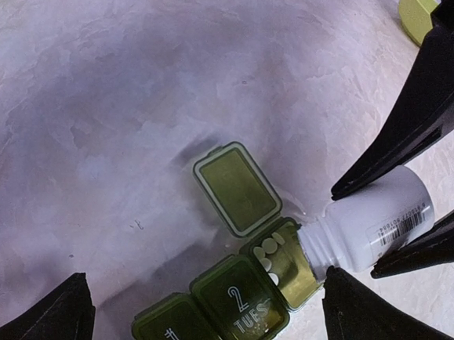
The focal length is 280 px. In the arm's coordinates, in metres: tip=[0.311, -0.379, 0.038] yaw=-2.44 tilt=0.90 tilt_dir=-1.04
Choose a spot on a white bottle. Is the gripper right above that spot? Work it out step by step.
White bottle: at (376, 220)
Where the gripper would land: (204, 288)
Error right in the picture: about 0.058 m
Error up in the picture: about 0.019 m
Picture right, in the arm's axes = (cos(yaw), sin(yaw)) = (cos(-2.44), sin(-2.44)) = (-0.764, -0.645)
Picture up, in the arm's axes = (-sin(yaw), cos(yaw)) = (0.645, -0.764)
Move = error right * picture right + error up * picture up = 0.058 * (-0.764, -0.645) + 0.019 * (0.645, -0.764) = (-0.032, -0.052) m
Target = tip + move = (0.311, -0.379) + (-0.032, -0.052) = (0.279, -0.431) m
Distance to move = sqrt((-0.032)^2 + (-0.052)^2) = 0.061 m
Lined up (within 0.02 m)? 0.061 >= 0.02, so no
